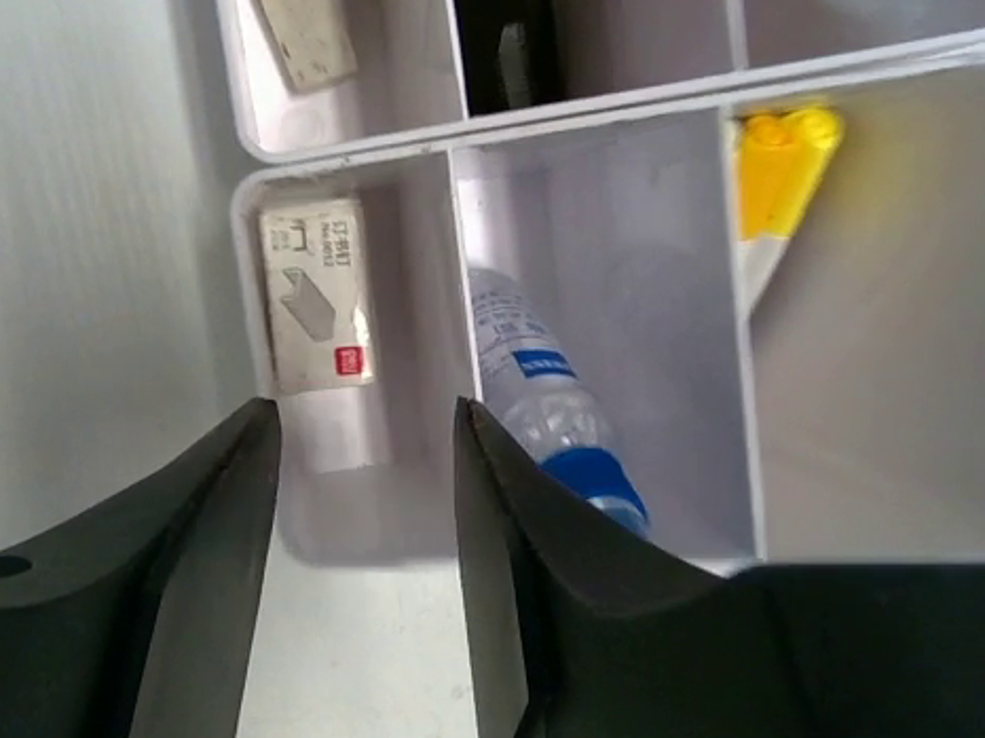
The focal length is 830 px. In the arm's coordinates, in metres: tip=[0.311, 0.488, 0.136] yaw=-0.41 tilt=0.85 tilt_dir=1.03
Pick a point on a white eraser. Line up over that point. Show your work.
White eraser: pixel (316, 297)
Where the gripper would land: (327, 361)
Offset right in the picture ~ -0.003 m
Offset up in the picture ~ 0.019 m
Picture right, in the arm's axes = (cos(yaw), sin(yaw)) = (cos(-0.41), sin(-0.41)) = (0.917, -0.399)
Picture up, in the arm's axes = (-sin(yaw), cos(yaw)) = (0.399, 0.917)
Move = offset right * picture right + offset up * picture up = -0.003 * (0.917, -0.399) + 0.019 * (0.399, 0.917) = (0.005, 0.019) m
Target = tip + move = (0.311, 0.488) + (0.005, 0.019) = (0.316, 0.507) m
Length of the move = sqrt(0.005**2 + 0.019**2) = 0.01965 m
Lined up already (within 0.02 m)? 0.01965 < 0.02, so yes
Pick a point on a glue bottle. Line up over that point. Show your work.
Glue bottle: pixel (537, 377)
Where the gripper would land: (327, 361)
Offset right in the picture ~ 0.047 m
Offset up in the picture ~ 0.002 m
Picture right, in the arm's axes = (cos(yaw), sin(yaw)) = (cos(-0.41), sin(-0.41)) = (0.917, -0.399)
Picture up, in the arm's axes = (-sin(yaw), cos(yaw)) = (0.399, 0.917)
Move = offset right * picture right + offset up * picture up = 0.047 * (0.917, -0.399) + 0.002 * (0.399, 0.917) = (0.044, -0.017) m
Target = tip + move = (0.311, 0.488) + (0.044, -0.017) = (0.355, 0.471) m
Length of the move = sqrt(0.044**2 + (-0.017)**2) = 0.047 m
Lined up already (within 0.02 m)? 0.047 >= 0.02, so no
